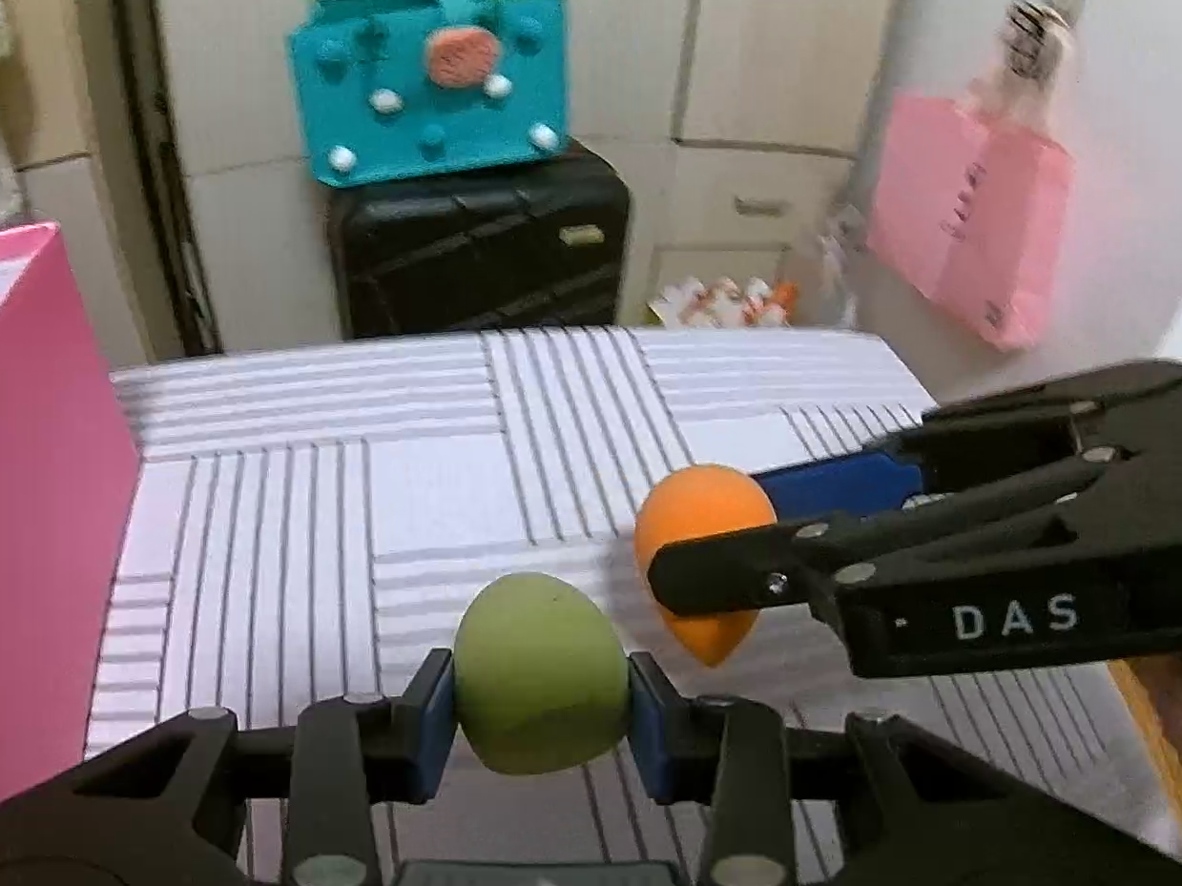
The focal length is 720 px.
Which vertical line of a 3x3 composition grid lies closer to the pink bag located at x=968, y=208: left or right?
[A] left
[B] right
B
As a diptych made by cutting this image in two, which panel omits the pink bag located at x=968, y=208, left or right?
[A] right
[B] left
B
